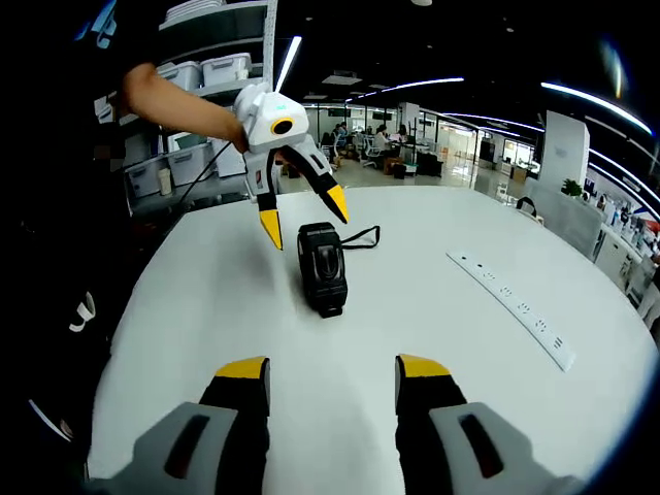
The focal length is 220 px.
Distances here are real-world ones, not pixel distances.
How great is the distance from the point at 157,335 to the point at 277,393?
0.17m

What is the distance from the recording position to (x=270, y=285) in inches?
11.27

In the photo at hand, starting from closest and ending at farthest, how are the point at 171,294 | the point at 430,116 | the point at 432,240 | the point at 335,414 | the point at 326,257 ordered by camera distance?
the point at 335,414
the point at 326,257
the point at 171,294
the point at 432,240
the point at 430,116

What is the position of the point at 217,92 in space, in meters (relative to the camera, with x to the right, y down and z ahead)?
(-0.553, -0.771, 0.711)

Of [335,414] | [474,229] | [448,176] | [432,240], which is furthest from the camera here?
[448,176]

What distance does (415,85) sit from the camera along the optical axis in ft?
12.68

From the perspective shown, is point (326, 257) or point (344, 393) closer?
point (344, 393)

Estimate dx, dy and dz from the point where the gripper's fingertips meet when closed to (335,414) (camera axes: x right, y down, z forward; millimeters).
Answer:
(-2, 69, 18)

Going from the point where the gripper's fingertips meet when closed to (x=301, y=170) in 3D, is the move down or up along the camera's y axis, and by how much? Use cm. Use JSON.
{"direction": "up", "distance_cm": 17.0}

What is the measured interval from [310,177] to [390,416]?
0.885 ft

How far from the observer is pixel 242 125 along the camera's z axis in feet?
0.71

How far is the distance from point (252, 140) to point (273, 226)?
11.2 centimetres

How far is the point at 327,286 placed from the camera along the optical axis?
229 mm

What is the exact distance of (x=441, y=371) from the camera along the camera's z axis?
78mm

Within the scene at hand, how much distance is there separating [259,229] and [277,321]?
0.26 meters

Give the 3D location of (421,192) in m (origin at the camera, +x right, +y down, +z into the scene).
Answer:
(0.305, -0.215, 0.693)

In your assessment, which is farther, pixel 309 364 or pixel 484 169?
pixel 484 169

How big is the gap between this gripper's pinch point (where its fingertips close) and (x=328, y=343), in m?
0.09

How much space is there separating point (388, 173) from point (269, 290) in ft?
14.86

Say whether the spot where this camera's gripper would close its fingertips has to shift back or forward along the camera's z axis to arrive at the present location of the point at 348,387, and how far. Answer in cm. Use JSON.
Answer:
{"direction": "forward", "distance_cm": 4.1}

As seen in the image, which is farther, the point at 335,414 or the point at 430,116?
the point at 430,116

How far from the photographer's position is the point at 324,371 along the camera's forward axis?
18.0cm

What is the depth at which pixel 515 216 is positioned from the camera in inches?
22.73

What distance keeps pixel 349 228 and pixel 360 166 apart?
4.88 m

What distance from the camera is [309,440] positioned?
122mm

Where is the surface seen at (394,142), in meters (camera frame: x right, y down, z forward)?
(1.388, -2.538, 4.370)

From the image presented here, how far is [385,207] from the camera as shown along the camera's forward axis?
1.776 ft
